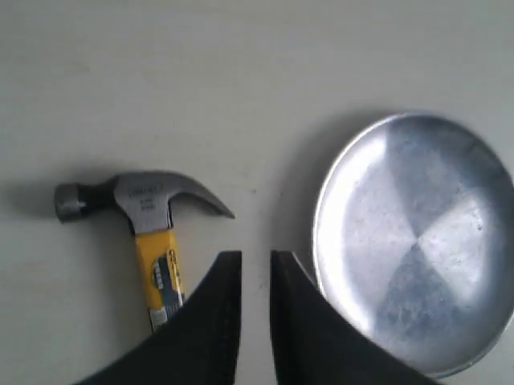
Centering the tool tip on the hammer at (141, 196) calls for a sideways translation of 72 mm left.
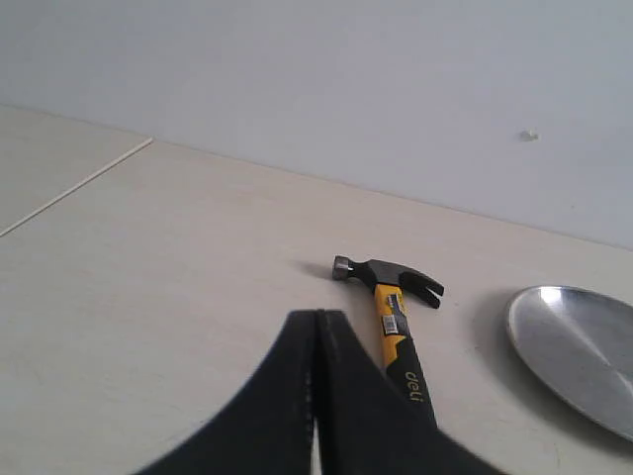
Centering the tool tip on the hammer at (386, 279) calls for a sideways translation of 66 mm right.
